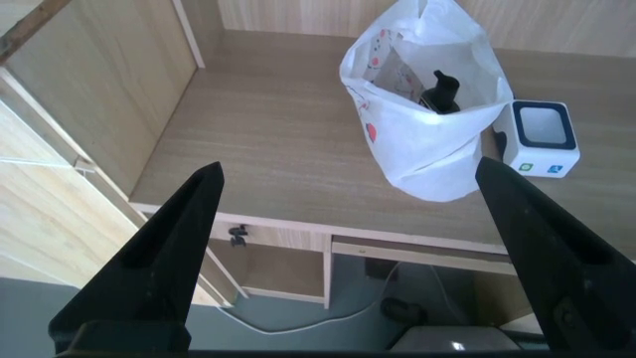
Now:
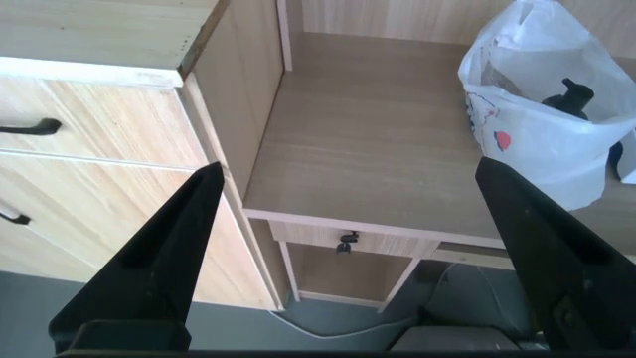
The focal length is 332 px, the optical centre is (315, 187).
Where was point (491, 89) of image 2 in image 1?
[358, 81]
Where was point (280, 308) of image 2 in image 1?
[226, 304]
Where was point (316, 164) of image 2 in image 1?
[208, 158]
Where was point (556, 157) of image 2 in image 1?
[415, 147]
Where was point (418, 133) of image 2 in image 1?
[316, 127]
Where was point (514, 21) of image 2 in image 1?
[412, 15]
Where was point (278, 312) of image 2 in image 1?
[226, 308]
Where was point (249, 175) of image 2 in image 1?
[141, 170]
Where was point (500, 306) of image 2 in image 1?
[448, 302]
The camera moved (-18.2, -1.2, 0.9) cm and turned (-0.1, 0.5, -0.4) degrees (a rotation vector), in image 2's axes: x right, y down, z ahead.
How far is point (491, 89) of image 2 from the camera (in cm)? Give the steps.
Match in image 1: (358, 81)
Lens distortion: small
Corrected for the turn = (358, 81) rotated by (0.1, -0.5, 0.4) degrees = (356, 81)
Shift in x = 356 - 491 = -135 px
Pixels from centre = 356 - 315 = 41 px
Depth = (focal length * move right - pixels from centre * move ahead) / shift = (332 * (-18.2) - 41 * 0.9) / (-135) = (-6042.4 - 36.9) / (-135) = -6079.3 / (-135) = 45.0 cm
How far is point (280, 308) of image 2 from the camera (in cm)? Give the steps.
Match in image 1: (226, 304)
Lens distortion: small
Corrected for the turn = (226, 304) rotated by (0.1, -0.5, 0.4) degrees = (222, 303)
Shift in x = 222 - 280 = -58 px
Pixels from centre = 222 - 315 = -93 px
Depth = (focal length * move right - pixels from centre * move ahead) / shift = (332 * (-18.2) - (-93) * 0.9) / (-58) = (-6042.4 - (-83.7)) / (-58) = -5958.7 / (-58) = 102.7 cm
